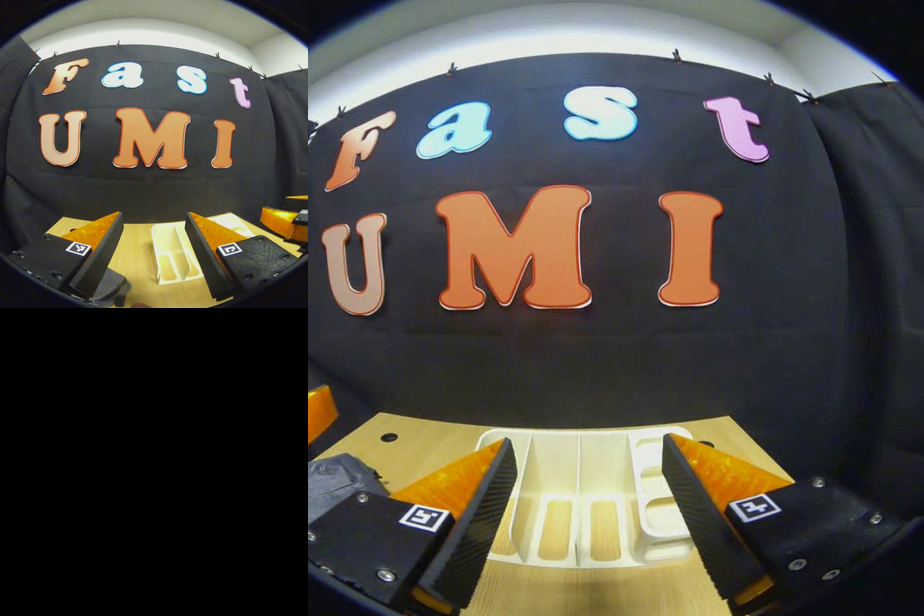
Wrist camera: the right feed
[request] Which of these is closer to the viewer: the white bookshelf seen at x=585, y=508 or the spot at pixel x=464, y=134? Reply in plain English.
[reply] Of the white bookshelf seen at x=585, y=508 and the spot at pixel x=464, y=134, the camera is closer to the white bookshelf seen at x=585, y=508.
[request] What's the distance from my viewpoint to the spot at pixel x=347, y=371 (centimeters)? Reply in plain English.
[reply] The spot at pixel x=347, y=371 has a depth from the camera of 59.7cm.
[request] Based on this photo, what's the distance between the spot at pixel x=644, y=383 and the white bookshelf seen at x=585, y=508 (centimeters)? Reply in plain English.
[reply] The white bookshelf seen at x=585, y=508 lies at a distance from the spot at pixel x=644, y=383 of about 38.5cm.
